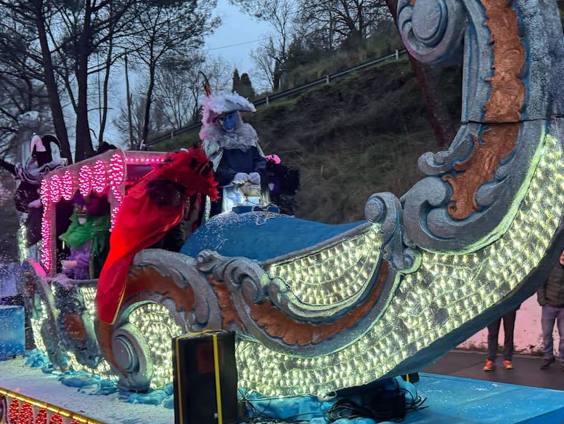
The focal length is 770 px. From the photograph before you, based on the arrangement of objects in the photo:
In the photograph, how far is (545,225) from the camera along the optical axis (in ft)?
9.94

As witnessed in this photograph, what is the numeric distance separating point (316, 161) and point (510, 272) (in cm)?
1764

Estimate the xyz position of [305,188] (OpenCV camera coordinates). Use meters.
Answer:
(0.59, -0.57, 18.89)

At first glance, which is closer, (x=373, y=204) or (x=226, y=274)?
(x=373, y=204)

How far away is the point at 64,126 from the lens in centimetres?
2033

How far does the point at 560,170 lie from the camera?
3.02 metres

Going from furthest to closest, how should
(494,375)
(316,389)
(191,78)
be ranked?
(191,78) > (494,375) > (316,389)

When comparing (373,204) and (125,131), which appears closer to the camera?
(373,204)

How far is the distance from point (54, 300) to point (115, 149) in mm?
1390

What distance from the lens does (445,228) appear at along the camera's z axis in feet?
10.9

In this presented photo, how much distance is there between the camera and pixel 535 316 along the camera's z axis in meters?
9.88

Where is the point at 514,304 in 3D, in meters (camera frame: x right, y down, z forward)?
(0.98, 0.39, 3.20)

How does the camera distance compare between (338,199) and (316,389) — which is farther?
(338,199)

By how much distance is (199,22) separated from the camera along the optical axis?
2200 cm

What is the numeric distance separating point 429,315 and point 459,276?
246 mm

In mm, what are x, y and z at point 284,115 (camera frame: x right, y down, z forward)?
(98, -3134, 24842)

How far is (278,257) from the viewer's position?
422 cm

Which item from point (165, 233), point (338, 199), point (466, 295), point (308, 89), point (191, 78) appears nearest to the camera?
point (466, 295)

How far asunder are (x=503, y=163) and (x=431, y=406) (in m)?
1.57

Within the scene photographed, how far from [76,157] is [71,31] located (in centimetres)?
367

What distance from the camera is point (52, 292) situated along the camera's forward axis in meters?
6.64

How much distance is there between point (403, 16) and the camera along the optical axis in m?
3.50

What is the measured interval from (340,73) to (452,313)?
73.6ft
